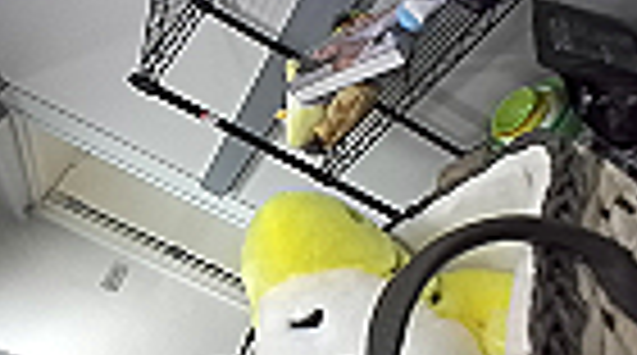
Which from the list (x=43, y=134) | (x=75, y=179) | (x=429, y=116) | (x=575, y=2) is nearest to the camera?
(x=575, y=2)

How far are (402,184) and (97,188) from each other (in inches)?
89.55

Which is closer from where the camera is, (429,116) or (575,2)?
(575,2)

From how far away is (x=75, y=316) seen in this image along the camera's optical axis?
252.4cm

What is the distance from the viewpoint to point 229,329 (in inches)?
113.88

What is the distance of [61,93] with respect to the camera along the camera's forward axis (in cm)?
156.9

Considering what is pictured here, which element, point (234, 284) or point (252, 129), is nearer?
point (252, 129)

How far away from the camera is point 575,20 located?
77.8cm

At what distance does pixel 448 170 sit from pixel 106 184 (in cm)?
253.3

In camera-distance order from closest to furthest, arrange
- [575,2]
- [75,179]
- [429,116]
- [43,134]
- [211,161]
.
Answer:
1. [575,2]
2. [429,116]
3. [211,161]
4. [43,134]
5. [75,179]

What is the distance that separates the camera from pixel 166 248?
112.23 inches

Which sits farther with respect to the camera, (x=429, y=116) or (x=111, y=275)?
(x=111, y=275)

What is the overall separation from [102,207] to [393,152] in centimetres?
227.6

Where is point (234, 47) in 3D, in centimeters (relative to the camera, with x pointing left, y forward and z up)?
(25.2, 118.9, 38.6)

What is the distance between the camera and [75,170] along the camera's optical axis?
2.730 meters

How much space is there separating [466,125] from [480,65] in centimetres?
19.9

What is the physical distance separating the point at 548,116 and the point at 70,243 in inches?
115.67

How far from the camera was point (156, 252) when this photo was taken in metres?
2.807

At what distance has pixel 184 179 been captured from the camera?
5.948ft

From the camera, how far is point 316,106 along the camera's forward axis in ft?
2.908

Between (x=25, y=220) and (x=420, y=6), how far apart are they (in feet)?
9.614

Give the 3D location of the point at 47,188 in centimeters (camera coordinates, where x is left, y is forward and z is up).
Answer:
(180.6, 257.0, -7.6)

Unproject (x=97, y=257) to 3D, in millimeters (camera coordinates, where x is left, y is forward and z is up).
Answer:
(1561, 2727, -564)
